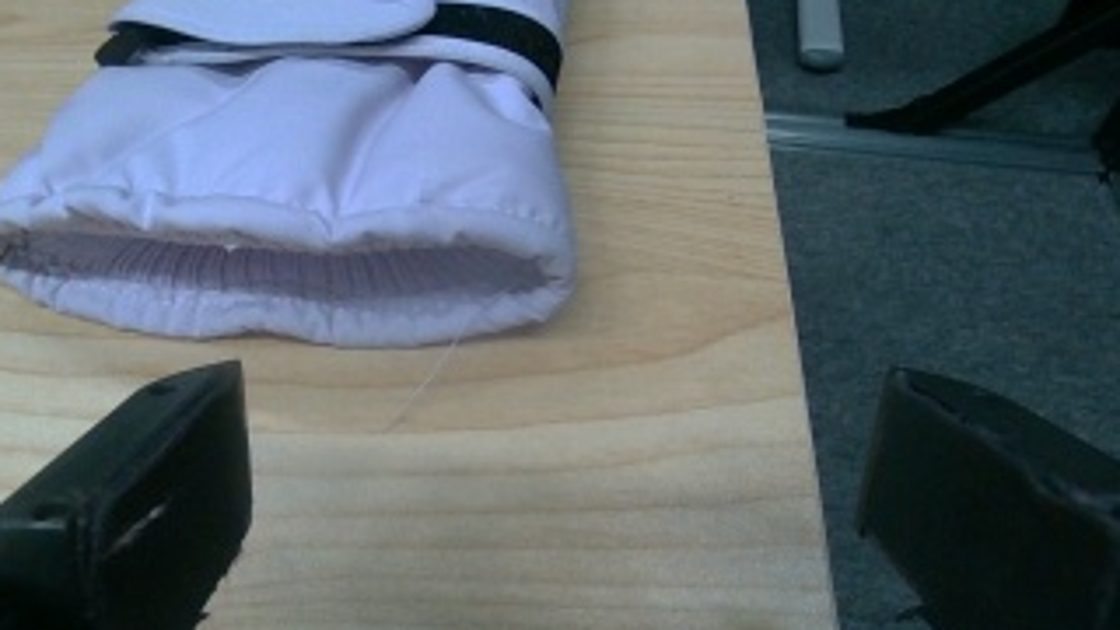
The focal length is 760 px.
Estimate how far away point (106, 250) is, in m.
0.147
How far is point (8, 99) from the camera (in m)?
0.210
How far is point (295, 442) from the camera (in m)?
0.137
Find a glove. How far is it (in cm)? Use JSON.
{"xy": [285, 180], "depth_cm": 13.0}
